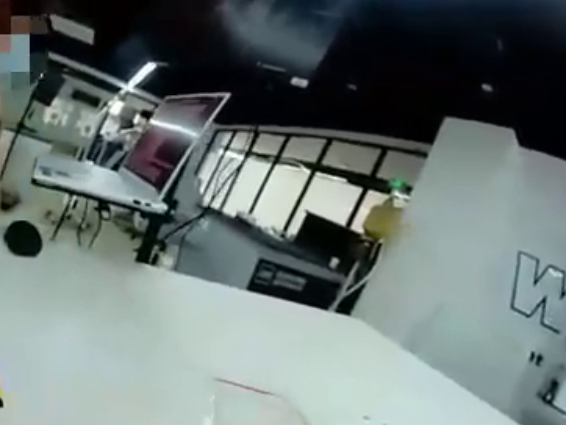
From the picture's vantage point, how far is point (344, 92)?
3.788 meters

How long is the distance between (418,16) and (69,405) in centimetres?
286.8

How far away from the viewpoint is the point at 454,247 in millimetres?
2490

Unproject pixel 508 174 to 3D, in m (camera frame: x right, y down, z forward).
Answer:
(1.923, -0.437, 2.377)

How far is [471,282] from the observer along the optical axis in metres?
2.299

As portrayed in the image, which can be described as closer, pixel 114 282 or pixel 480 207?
pixel 114 282

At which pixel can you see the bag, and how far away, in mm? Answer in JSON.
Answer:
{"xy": [257, 399], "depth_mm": 337}

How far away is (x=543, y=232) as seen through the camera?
2.033 m

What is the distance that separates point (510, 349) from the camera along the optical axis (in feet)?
6.194

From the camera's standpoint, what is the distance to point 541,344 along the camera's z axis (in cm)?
173.5

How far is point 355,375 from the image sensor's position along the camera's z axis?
543 millimetres

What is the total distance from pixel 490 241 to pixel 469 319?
0.665m

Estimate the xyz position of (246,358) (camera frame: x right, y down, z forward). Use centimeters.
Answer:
(-5.5, 20.7, 43.8)

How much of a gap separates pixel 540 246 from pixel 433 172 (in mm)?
1180

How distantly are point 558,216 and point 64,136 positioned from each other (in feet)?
21.271

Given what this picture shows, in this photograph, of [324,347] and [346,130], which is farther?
[346,130]

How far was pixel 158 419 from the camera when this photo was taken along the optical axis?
0.759 ft

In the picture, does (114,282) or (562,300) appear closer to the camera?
(114,282)
